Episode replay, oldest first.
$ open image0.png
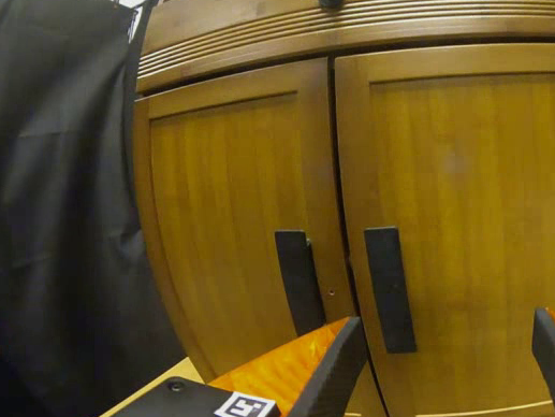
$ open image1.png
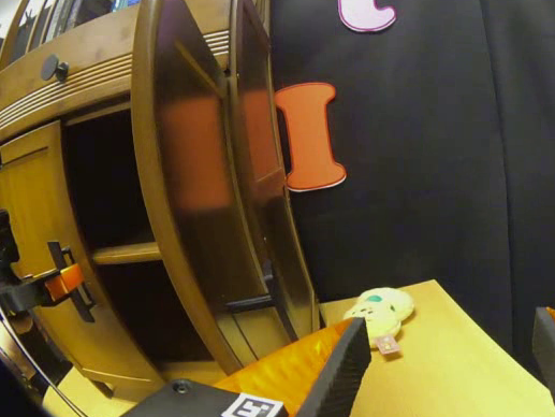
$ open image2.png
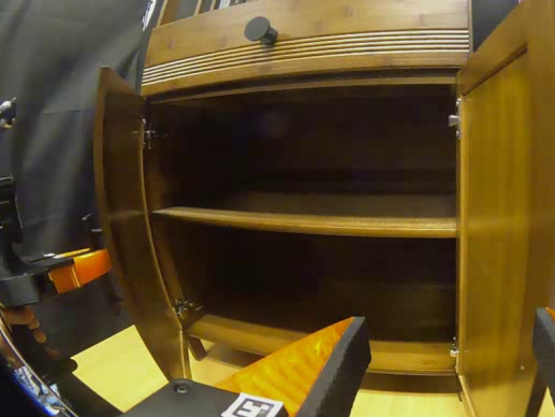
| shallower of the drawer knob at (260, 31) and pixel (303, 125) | drawer knob at (260, 31) |
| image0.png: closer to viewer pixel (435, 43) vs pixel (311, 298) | pixel (435, 43) |
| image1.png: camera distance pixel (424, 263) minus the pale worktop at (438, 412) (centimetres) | 55.1 |
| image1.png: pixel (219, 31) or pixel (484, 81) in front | pixel (219, 31) |
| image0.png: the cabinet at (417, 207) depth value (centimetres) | 29.0 |
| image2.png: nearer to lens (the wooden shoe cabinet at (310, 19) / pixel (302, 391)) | pixel (302, 391) |
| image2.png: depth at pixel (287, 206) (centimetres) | 69.0 |
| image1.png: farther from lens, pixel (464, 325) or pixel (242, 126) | pixel (464, 325) |
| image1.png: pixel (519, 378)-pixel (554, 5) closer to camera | pixel (519, 378) |
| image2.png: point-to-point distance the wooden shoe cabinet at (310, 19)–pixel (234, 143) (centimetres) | 54.0 |
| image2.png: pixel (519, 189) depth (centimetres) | 16.9 |
